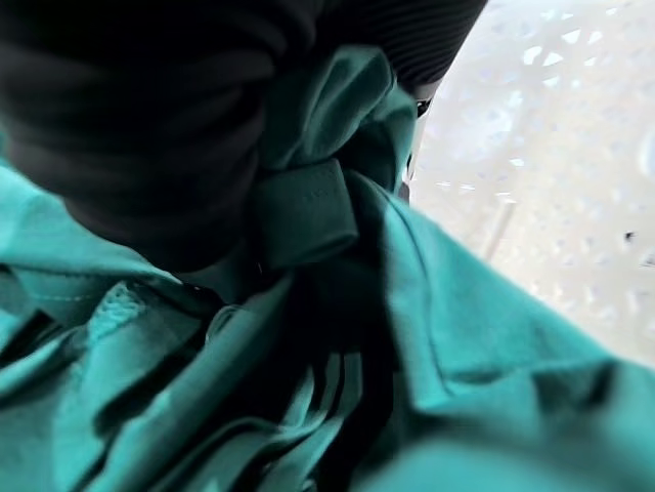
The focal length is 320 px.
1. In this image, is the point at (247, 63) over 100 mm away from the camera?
No.
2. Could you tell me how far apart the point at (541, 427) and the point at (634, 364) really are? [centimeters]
2.4 cm.
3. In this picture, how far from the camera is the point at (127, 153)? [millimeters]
50 mm.
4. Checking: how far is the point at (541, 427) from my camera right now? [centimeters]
7.2 cm.
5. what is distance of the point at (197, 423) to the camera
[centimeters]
6.2 cm.
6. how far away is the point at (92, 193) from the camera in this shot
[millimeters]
68 mm.
